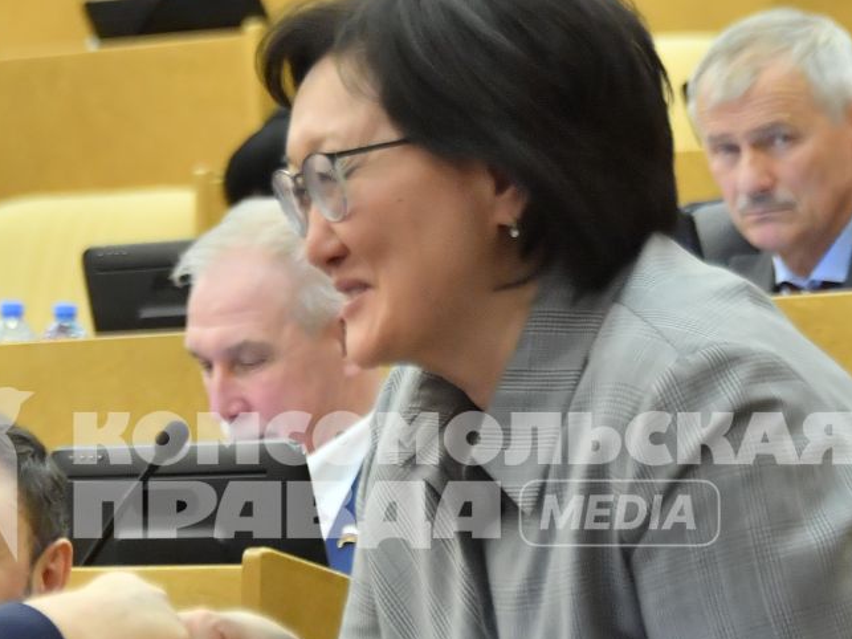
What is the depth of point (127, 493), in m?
3.014
